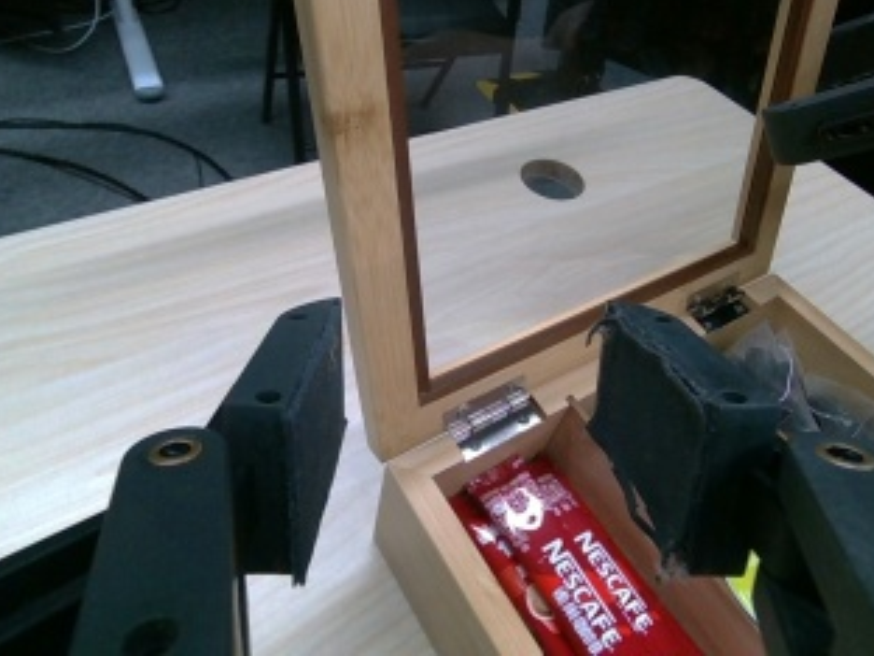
Working up from the photo's lower edge, would the hinge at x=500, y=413 be met sooner than the lid? -> Yes.
If a loop walks image rows from top to bottom, which of the hinge or the lid does it hit first? -> The lid.
